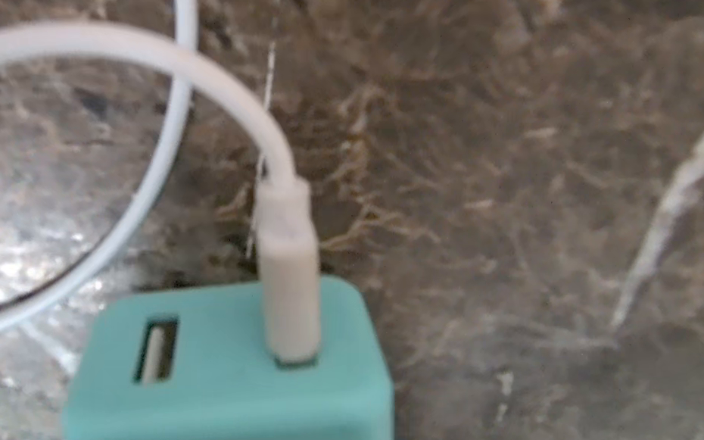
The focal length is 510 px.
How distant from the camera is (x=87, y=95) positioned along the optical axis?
0.066 m

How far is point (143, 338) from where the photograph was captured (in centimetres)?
6.8

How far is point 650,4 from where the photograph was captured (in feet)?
0.256

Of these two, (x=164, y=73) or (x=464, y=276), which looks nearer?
(x=164, y=73)

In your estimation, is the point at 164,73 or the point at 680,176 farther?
the point at 680,176

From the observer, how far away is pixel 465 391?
3.95 inches

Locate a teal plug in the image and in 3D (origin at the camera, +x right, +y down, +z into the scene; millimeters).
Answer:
(230, 425), at (-15, 23, 60)

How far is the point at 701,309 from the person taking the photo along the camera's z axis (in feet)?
0.334

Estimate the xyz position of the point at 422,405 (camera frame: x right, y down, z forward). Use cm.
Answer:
(1.2, 3.1, 10.0)

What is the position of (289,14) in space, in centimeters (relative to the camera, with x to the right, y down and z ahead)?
(-0.9, -2.6, 6.8)

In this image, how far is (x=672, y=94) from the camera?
0.277 feet

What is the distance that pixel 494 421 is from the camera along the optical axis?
0.342 ft

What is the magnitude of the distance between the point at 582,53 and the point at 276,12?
0.143ft

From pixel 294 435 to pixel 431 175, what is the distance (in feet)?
0.134

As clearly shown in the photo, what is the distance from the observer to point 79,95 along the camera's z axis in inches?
2.58

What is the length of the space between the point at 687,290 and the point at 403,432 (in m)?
0.053
